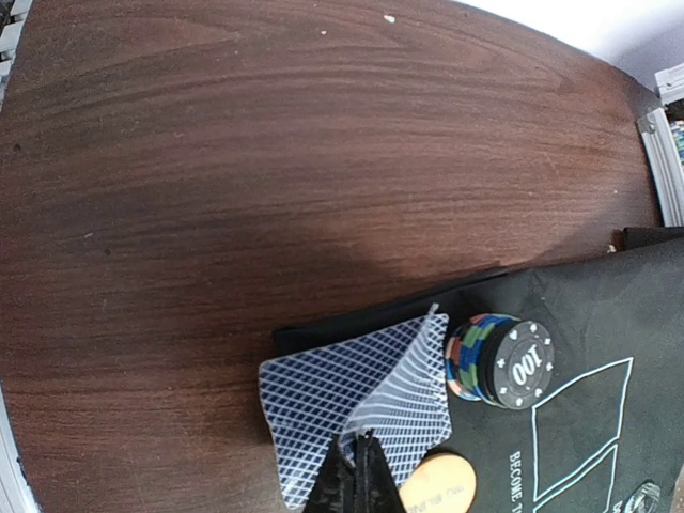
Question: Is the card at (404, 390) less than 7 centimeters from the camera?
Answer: no

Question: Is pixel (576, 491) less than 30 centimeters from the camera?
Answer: yes

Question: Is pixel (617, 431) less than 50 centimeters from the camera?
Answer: yes

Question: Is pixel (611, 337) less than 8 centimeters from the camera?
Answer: no

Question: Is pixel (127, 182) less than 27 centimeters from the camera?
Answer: yes

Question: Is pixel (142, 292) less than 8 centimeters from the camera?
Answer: no

